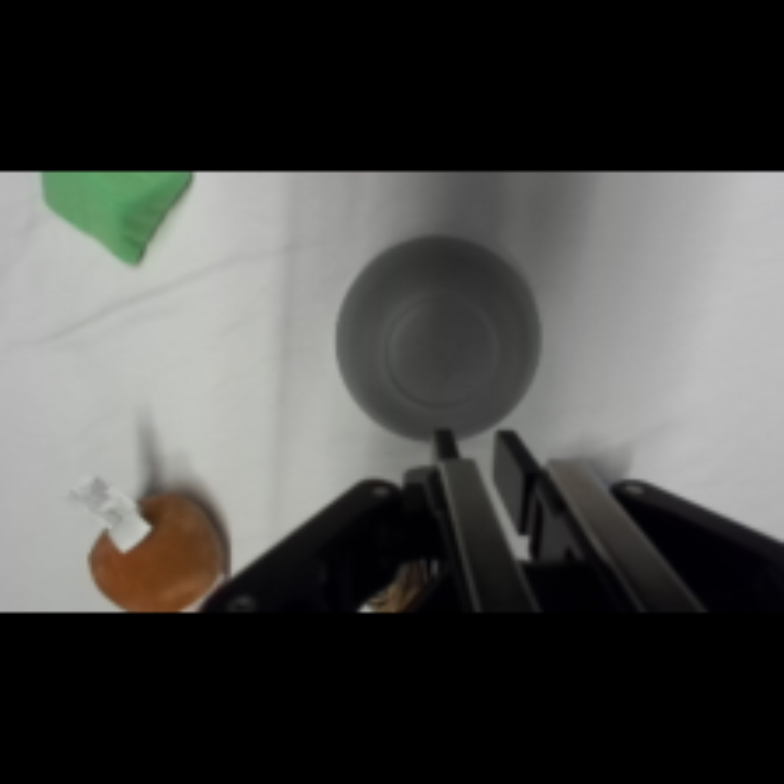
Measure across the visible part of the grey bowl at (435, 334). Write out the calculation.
Real size ≈ 15.6 cm
Edge pixels: (337, 339), (540, 339)
Size in the image = 540 − 337 = 203 px
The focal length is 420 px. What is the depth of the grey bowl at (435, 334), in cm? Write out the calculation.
Depth = focal length × real size ÷ size in the image = 420 × 15.6 ÷ 203 = 32.3 cm
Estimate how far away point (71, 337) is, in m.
0.38
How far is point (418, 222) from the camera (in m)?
0.35
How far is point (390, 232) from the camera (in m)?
0.35
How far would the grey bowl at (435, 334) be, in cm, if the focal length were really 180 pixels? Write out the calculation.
Depth = focal length × real size ÷ size in the image = 180 × 15.6 ÷ 203 = 13.8 cm
